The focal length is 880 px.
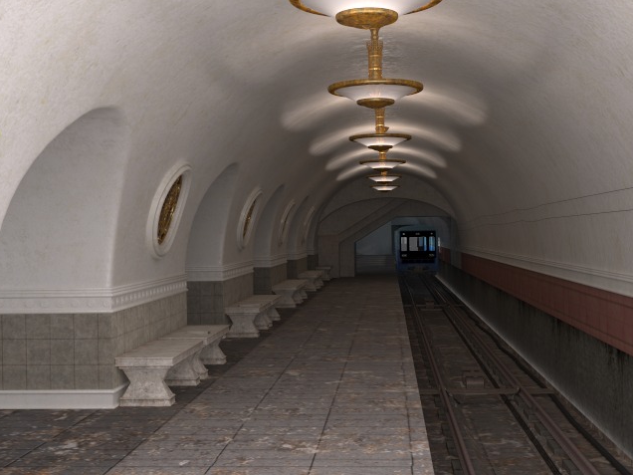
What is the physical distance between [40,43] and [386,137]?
8.56m

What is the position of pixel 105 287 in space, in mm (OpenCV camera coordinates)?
(-2153, 507, 9046)

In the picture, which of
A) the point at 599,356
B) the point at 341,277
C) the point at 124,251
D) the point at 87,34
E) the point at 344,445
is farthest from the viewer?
the point at 341,277

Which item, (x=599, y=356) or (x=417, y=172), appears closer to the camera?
(x=599, y=356)

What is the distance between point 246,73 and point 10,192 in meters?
4.12

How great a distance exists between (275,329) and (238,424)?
8184 millimetres

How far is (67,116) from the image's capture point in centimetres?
675

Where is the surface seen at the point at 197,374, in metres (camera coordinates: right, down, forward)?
(-1.40, 1.62, 10.47)

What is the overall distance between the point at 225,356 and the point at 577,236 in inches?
208

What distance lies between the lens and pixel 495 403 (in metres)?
14.7

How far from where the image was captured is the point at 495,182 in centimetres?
1868

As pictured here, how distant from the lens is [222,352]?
43.4ft

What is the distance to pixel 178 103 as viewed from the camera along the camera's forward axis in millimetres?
8994

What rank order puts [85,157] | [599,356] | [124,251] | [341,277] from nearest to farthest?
1. [85,157]
2. [124,251]
3. [599,356]
4. [341,277]

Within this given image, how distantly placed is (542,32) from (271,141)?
7.11 meters

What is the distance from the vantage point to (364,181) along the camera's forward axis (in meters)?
33.4

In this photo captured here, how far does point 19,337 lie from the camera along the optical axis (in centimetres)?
912

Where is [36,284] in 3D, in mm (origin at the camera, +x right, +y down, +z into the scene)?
(-2864, 479, 9103)

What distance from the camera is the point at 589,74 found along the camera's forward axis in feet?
27.1

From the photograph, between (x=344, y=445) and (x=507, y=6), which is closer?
(x=344, y=445)

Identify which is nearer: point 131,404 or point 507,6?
point 507,6

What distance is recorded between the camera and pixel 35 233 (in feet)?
29.7

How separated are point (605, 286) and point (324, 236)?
24236 millimetres
